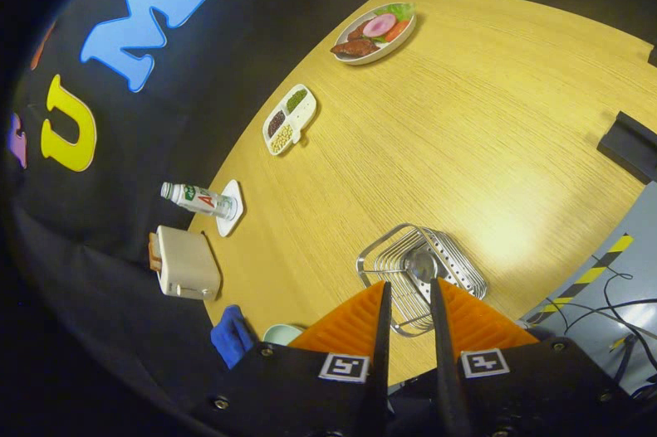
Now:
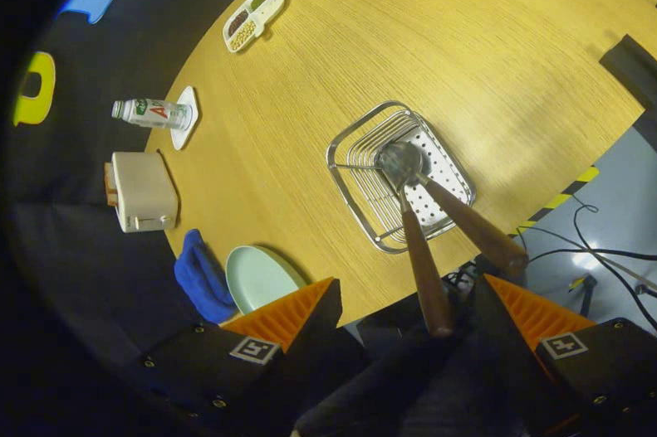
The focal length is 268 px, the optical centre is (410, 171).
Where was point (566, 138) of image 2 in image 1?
[569, 231]
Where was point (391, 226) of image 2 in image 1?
[411, 316]
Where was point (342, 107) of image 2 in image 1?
[372, 217]
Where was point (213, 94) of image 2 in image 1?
[257, 192]
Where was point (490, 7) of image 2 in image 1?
[493, 113]
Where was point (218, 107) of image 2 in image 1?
[261, 204]
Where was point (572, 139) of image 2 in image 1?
[575, 231]
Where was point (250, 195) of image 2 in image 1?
[291, 284]
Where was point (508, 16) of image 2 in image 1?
[510, 119]
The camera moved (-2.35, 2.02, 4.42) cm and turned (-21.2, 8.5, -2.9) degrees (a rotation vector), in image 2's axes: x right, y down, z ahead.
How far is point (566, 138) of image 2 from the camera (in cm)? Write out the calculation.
Same point in image 1: (569, 231)
Lens distortion: too large to triangulate
Depth ≈ 21.9 cm
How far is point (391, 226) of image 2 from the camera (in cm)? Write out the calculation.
Same point in image 1: (411, 316)
Lens distortion: too large to triangulate
Depth ≈ 27.0 cm
